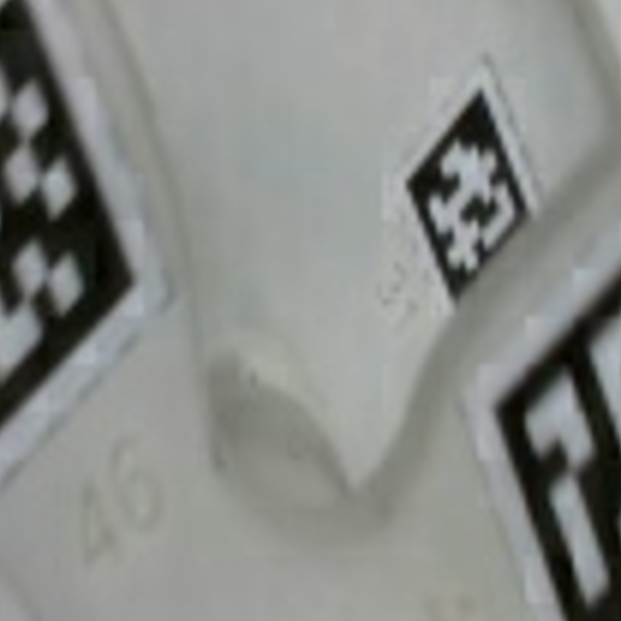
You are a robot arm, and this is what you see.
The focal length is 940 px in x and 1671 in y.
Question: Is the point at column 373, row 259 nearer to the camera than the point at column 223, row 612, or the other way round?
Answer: point at column 223, row 612

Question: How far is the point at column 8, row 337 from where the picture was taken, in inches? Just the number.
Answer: 3.6

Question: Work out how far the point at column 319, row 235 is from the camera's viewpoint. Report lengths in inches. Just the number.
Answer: 8.2

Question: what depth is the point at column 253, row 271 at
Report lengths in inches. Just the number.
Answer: 8.2

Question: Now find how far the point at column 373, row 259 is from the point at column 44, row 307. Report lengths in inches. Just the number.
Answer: 4.9

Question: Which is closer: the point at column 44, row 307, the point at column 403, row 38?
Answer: point at column 44, row 307

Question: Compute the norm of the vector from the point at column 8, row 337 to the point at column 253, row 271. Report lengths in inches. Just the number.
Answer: 4.7

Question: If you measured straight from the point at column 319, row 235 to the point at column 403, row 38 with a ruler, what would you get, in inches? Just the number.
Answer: 1.2

